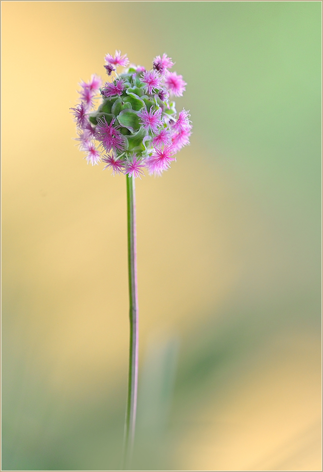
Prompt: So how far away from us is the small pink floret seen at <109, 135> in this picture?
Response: Approximately 47 mm.

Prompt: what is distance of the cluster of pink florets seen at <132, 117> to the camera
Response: I'd say 46 mm.

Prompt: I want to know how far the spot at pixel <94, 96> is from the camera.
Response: It's 52 mm away.

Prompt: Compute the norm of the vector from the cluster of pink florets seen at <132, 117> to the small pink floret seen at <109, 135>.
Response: Roughly 3 mm in a straight line.

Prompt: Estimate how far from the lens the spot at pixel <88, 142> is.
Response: Looks like 51 mm.

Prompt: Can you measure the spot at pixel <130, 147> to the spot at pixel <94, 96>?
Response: It comes to 9 mm.

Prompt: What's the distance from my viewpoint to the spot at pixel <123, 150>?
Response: 48 mm from the camera.

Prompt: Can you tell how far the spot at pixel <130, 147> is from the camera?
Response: It's roughly 48 mm from the lens.

